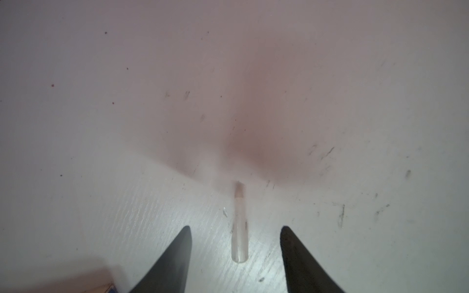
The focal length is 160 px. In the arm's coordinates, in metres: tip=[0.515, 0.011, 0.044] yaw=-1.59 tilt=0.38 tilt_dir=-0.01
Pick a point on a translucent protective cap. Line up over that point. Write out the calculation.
Translucent protective cap: pixel (238, 228)
Where the gripper would land: (235, 212)
Offset right in the picture ≈ 0.002 m
Offset up in the picture ≈ -0.011 m
Picture right, in the arm's axes = (cos(yaw), sin(yaw)) = (cos(-1.59), sin(-1.59)) = (-0.019, -1.000)
Picture up, in the arm's axes = (-sin(yaw), cos(yaw)) = (1.000, -0.019)
Move = offset right × picture right + offset up × picture up = 0.002 × (-0.019, -1.000) + (-0.011) × (1.000, -0.019) = (-0.011, -0.002) m
Goal = tip + move = (0.515, 0.011) + (-0.011, -0.002) = (0.504, 0.009) m
Distance to move = √((-0.011)² + (-0.002)²) = 0.011 m
Lined up already (within 0.02 m)? 0.011 < 0.02, so yes
